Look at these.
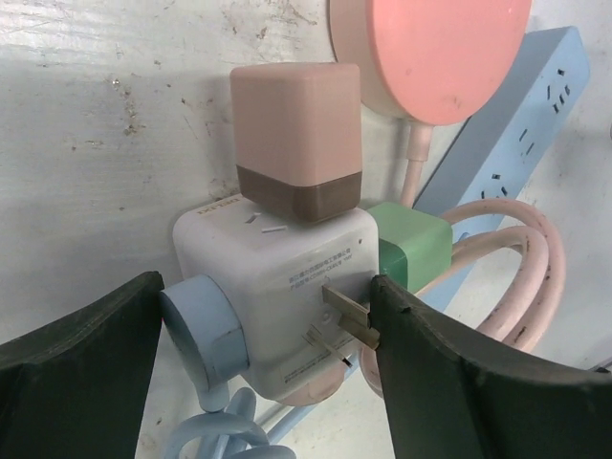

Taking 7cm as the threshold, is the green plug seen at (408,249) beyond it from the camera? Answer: Yes.
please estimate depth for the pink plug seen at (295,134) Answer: About 11.4cm.
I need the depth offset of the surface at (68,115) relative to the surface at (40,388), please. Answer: About 6.2cm.
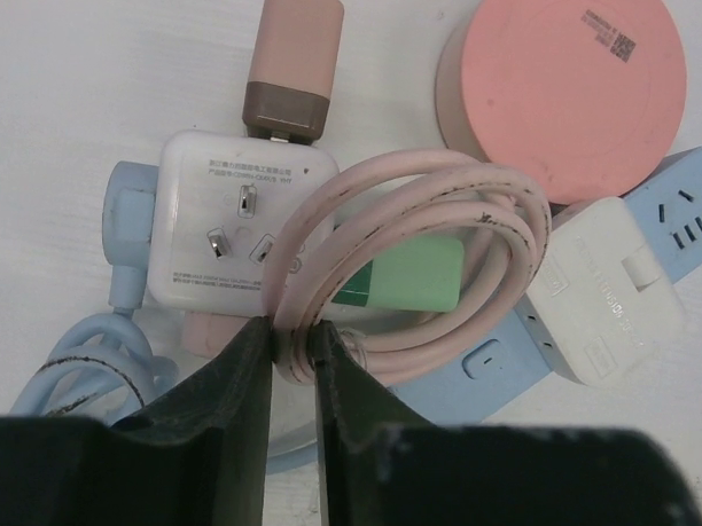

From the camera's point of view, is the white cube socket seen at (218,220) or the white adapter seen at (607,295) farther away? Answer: The white adapter.
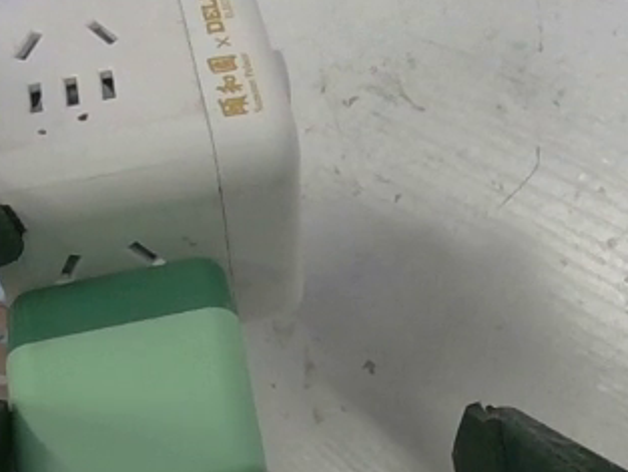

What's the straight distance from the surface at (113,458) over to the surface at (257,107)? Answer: About 6.2cm.
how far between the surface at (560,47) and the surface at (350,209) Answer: About 7.6cm.
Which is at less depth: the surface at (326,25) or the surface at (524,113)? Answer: The surface at (524,113).
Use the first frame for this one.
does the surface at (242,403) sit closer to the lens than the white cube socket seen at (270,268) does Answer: No.
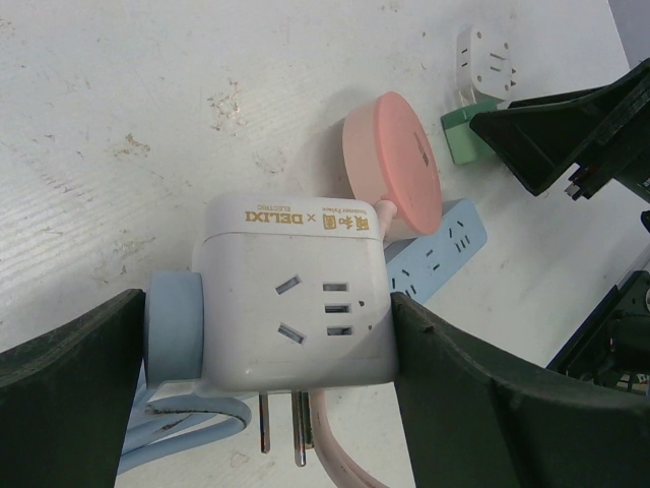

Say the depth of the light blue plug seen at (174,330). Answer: About 11.4cm.
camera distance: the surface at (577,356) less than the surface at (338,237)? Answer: No.
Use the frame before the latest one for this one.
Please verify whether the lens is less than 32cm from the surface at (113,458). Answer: Yes.
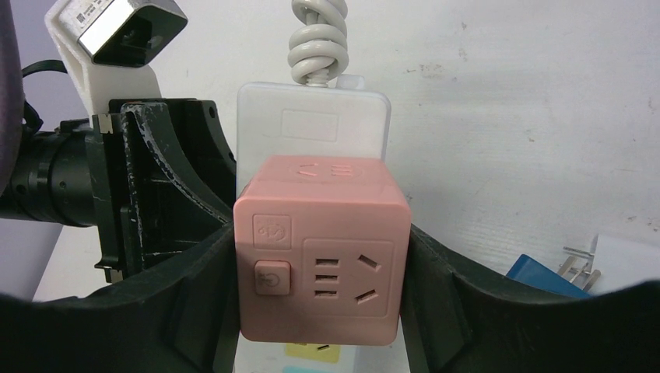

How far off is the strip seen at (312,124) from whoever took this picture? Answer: About 16.4cm.
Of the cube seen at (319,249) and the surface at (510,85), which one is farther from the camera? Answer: The surface at (510,85).
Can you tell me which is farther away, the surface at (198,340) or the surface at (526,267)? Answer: The surface at (526,267).
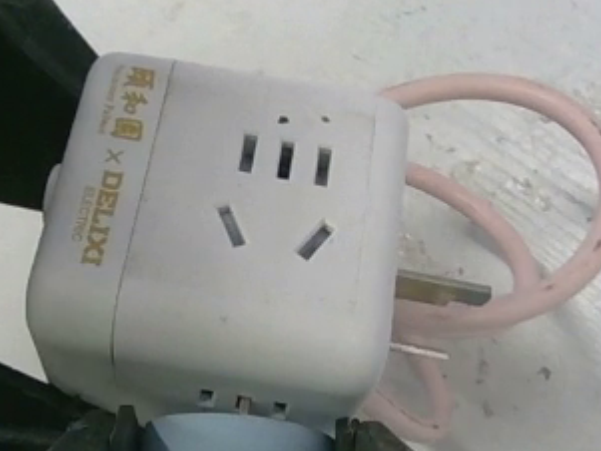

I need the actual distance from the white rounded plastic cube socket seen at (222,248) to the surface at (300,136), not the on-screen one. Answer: About 2.5cm.
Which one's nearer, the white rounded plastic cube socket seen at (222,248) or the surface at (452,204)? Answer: The white rounded plastic cube socket seen at (222,248).
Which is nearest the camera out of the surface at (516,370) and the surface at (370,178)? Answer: The surface at (370,178).
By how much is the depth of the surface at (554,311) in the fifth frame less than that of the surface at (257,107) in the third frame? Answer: 10.4cm.
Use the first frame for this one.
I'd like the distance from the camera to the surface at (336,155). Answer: About 12.1cm.
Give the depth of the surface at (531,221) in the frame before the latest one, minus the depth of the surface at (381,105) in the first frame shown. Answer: 7.1cm.
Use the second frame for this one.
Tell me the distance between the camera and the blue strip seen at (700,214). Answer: About 22.3cm.
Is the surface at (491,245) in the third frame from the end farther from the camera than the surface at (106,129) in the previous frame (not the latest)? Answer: Yes.
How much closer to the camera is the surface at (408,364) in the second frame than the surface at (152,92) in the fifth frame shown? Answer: 2.7cm.
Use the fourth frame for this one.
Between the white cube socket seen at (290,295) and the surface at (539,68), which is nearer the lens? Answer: The white cube socket seen at (290,295).
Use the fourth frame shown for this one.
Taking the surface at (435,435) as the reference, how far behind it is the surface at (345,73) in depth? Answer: About 24.0cm.
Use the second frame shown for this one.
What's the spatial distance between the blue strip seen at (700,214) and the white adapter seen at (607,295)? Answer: About 6.7cm.
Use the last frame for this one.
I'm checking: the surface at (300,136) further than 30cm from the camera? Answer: No.
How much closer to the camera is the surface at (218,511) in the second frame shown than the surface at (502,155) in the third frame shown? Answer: 19.2cm.
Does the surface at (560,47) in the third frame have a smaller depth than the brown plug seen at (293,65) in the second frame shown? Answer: No.
